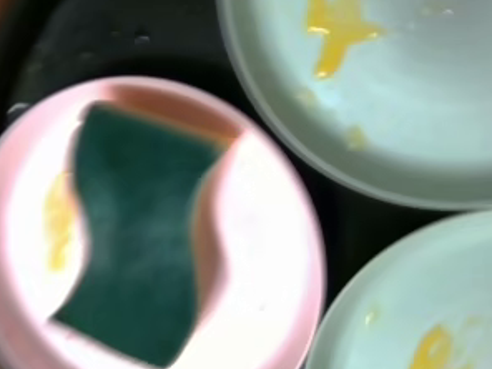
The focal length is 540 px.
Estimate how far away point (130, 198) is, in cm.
24.1
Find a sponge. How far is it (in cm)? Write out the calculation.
Pixel: (143, 162)
Edges: (118, 352), (152, 121)
Apparent span = √((152 - 118)² + (352 - 121)²) = 233 px
Physical span ≈ 10.9 cm
Distance = focal length × physical span / apparent span = 540 × 10.9 / 233 = 25.3 cm
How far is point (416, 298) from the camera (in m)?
0.239
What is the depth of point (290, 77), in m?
0.237
